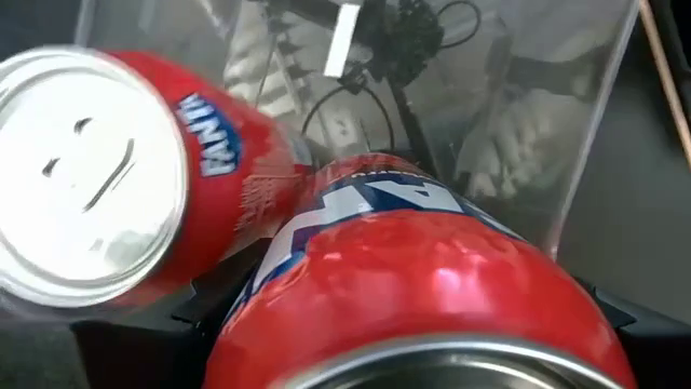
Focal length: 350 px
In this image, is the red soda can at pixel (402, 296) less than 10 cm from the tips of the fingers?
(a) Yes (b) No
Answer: a
